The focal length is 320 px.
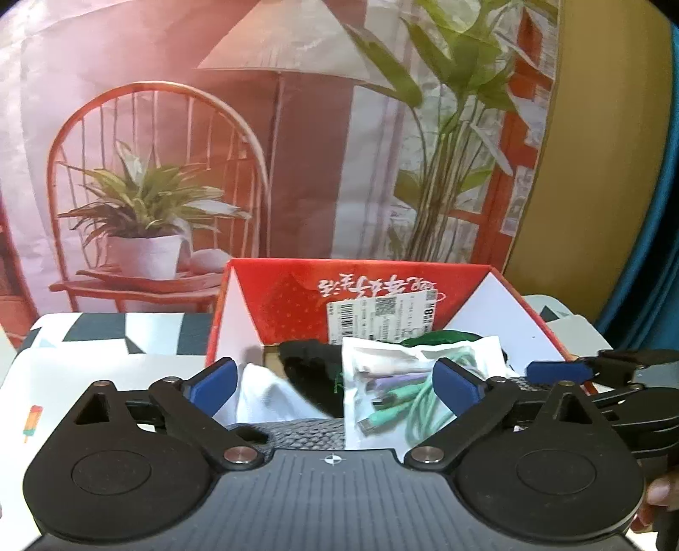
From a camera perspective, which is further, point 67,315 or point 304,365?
point 67,315

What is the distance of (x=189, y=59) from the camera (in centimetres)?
32.4

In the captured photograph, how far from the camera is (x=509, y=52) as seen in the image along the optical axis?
373 millimetres

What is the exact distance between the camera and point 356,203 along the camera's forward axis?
51.2 cm

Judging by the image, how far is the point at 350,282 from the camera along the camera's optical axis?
334 mm

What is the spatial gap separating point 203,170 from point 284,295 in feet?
0.821

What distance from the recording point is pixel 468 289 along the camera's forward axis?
14.43 inches

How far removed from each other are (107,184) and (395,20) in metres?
0.508

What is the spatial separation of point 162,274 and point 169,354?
0.698 feet

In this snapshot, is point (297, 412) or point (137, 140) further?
point (137, 140)

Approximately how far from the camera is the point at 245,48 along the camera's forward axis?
33.3 cm

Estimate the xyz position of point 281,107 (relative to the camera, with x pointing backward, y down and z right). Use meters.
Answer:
(-0.397, -0.252, -0.074)

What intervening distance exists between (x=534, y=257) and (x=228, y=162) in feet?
2.078

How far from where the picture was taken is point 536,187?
1.744 ft

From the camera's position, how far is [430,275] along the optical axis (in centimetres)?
34.6

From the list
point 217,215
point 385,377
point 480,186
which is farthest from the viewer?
point 480,186

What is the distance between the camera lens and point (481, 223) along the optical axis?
56.5cm

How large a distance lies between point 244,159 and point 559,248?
0.642 metres

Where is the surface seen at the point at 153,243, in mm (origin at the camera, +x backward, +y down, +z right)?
(-470, -70, -302)

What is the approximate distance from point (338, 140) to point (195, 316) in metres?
0.333

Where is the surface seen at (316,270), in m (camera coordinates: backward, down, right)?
(-0.321, -0.015, -0.018)

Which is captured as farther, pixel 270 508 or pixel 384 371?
pixel 384 371

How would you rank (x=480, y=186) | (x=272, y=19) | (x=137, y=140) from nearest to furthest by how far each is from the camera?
(x=272, y=19) < (x=137, y=140) < (x=480, y=186)
